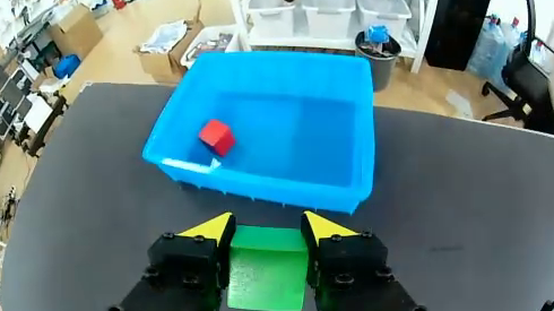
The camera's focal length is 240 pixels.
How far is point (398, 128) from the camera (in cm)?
27.9
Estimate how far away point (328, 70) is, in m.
0.279
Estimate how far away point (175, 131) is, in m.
0.274
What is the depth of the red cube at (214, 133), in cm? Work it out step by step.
Physical size ≈ 3.8 cm
Edges: (206, 126), (229, 147)
Size in the image = √((229 - 206)² + (147 - 126)²) = 31 px
Depth = focal length × physical size / size in the image = 240 × 3.8 / 31 = 29.4 cm
